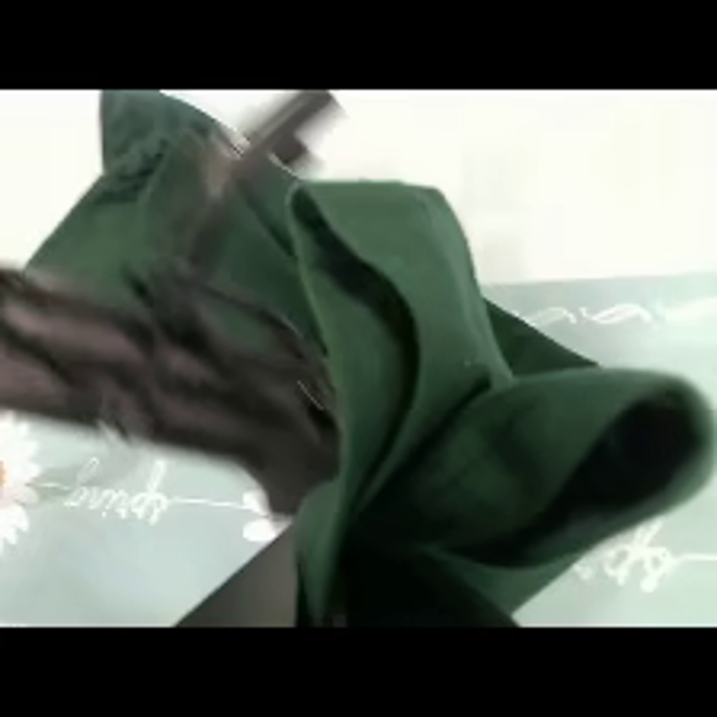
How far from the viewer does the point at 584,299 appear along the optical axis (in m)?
0.378

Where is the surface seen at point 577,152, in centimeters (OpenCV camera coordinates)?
(13.9, -12.9, 38.5)

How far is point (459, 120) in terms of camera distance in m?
0.419

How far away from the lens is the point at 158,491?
20.38 inches

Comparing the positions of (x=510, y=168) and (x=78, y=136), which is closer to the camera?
(x=510, y=168)

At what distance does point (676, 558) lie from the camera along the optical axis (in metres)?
0.352

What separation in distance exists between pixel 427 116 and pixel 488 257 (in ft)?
0.311

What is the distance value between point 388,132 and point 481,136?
0.191 ft

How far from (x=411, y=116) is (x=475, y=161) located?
0.170ft

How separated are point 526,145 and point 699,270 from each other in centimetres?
11.2

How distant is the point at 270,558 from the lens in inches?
6.44

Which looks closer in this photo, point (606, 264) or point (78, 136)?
point (606, 264)

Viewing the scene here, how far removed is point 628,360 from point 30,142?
1.623 ft

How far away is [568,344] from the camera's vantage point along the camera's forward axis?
381 mm

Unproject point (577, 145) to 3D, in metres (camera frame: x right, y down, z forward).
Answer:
(0.139, -0.132, 0.385)

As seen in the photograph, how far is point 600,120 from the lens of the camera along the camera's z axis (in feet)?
1.246

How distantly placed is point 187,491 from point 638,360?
11.68 inches

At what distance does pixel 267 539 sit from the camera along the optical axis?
468 mm

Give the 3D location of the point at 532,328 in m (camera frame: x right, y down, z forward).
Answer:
(0.117, -0.037, 0.386)

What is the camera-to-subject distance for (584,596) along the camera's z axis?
0.372 metres
